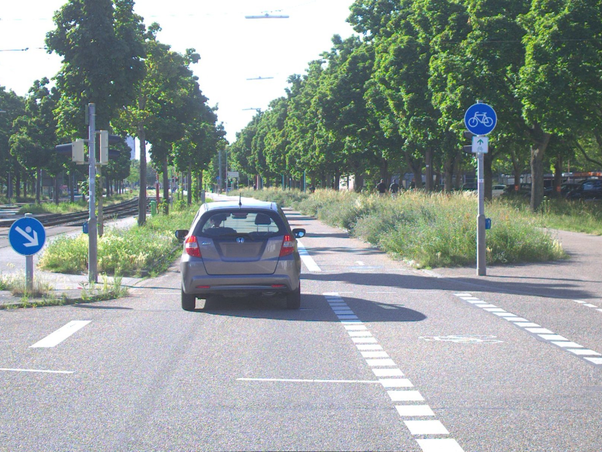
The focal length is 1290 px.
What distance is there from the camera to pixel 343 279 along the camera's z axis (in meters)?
24.0

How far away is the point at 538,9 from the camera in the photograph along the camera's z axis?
48.5m

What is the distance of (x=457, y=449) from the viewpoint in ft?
26.6

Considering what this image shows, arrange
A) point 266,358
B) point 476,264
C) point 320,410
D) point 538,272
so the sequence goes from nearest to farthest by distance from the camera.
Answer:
1. point 320,410
2. point 266,358
3. point 538,272
4. point 476,264

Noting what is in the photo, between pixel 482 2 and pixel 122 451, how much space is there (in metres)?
43.4

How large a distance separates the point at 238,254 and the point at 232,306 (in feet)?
5.49

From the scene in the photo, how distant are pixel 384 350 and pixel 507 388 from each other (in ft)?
8.75

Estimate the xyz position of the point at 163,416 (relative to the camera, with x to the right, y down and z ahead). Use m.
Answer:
(-0.98, 1.36, 9.22)

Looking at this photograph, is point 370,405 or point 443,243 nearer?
point 370,405

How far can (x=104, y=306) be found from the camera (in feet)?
62.1

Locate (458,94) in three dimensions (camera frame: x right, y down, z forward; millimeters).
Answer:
(6292, -5200, 51389)

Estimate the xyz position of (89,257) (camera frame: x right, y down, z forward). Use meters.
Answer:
(-4.40, 0.64, 26.87)

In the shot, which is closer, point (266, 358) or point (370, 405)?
point (370, 405)

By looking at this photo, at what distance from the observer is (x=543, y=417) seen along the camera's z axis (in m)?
9.23

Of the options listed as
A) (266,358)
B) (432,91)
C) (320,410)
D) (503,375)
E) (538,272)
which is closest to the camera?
(320,410)

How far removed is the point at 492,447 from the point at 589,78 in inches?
1314

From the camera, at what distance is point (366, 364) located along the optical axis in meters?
12.1

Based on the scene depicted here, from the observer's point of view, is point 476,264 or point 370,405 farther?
point 476,264

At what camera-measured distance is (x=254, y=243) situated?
16.9m

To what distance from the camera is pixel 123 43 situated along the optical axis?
94.0 ft

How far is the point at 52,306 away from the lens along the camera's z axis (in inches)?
745

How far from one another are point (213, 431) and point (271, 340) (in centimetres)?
550

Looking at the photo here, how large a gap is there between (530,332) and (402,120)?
60151 mm
